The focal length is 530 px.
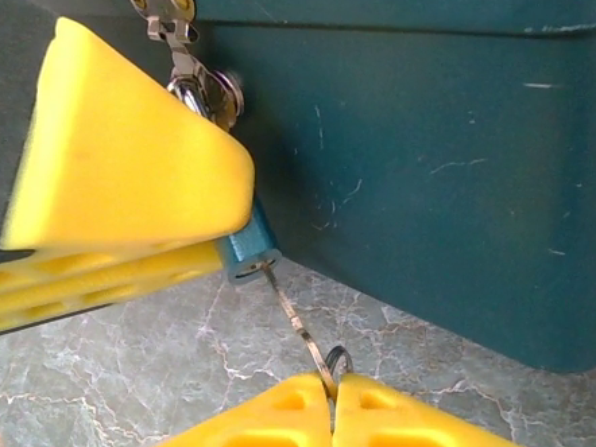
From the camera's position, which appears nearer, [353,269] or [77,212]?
[77,212]

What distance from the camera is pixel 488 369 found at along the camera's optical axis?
0.478 ft

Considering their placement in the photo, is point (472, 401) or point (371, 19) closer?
point (371, 19)

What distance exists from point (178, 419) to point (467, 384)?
0.10 m

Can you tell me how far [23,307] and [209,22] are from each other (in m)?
0.06

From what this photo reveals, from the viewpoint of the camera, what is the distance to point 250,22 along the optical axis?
8.9 centimetres

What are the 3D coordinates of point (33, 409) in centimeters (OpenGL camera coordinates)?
(-11.4, -8.1, -23.8)

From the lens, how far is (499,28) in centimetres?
6.0

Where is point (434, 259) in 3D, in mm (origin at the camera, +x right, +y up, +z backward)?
(24, -6, -91)

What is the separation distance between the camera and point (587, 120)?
6.1 cm

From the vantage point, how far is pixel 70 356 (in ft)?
0.80

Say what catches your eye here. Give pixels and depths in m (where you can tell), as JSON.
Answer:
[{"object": "tin", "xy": [465, 128], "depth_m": 0.072}, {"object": "teal padlock", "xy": [247, 251], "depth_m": 0.094}, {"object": "key", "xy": [306, 338]}]

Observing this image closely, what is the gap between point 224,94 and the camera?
102mm

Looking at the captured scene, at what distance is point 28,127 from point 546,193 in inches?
2.86

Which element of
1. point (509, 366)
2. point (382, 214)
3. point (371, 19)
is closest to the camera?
point (371, 19)

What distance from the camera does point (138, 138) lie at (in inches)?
3.27

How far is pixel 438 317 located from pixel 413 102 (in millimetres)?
44

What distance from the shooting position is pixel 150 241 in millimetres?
84
